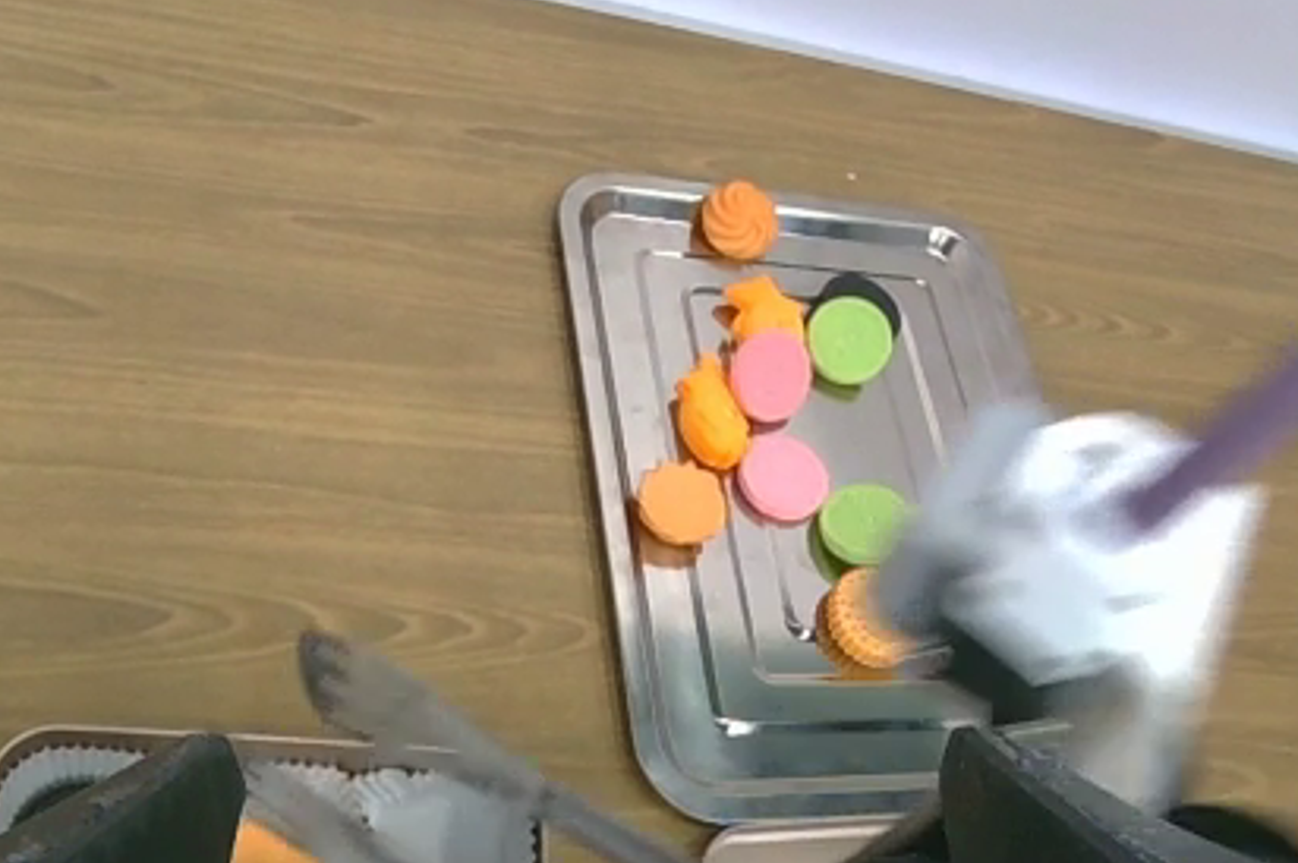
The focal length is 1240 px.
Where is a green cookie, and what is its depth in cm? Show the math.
Position in the image: (852, 338)
Opposite edges: (837, 299), (864, 383)
Size in pixels = √((864 − 837)² + (383 − 299)²) = 88 px
True size ≈ 4.4 cm
Distance = focal length × true size / size in pixels = 1240 × 4.4 / 88 = 62.0 cm
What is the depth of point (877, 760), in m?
0.53
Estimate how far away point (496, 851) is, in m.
0.45
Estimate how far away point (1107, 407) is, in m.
0.67
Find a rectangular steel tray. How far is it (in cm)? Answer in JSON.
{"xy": [754, 729], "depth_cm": 52.3}
